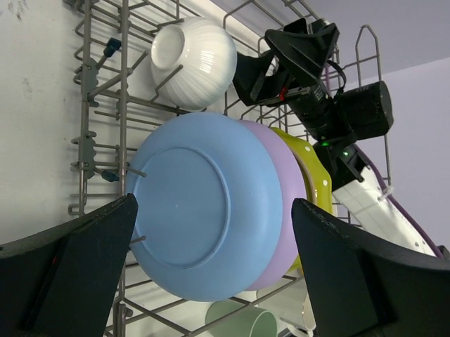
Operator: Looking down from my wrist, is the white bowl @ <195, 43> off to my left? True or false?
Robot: true
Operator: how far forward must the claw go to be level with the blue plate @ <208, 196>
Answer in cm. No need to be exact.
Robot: ~5 cm
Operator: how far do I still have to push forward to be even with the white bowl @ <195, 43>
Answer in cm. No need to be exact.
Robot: ~24 cm
